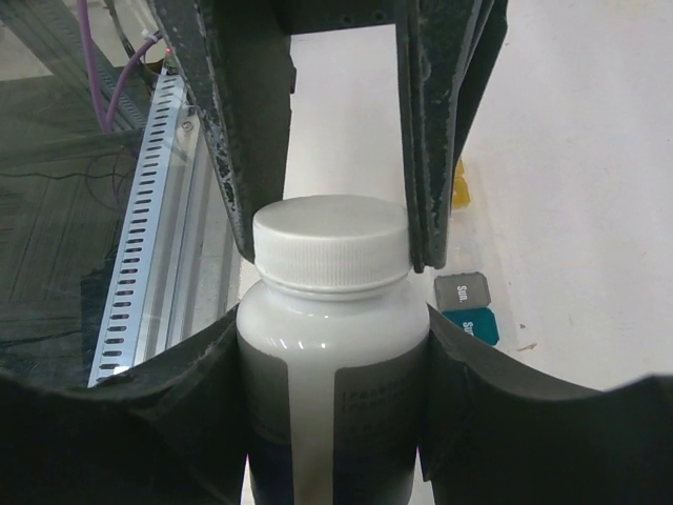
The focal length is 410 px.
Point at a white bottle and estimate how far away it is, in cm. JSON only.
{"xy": [332, 323], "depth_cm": 9.5}
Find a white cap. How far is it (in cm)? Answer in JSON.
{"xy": [326, 242], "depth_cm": 8.8}
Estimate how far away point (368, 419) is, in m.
0.101
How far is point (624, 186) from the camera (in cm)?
35.0
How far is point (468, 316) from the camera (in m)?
0.300
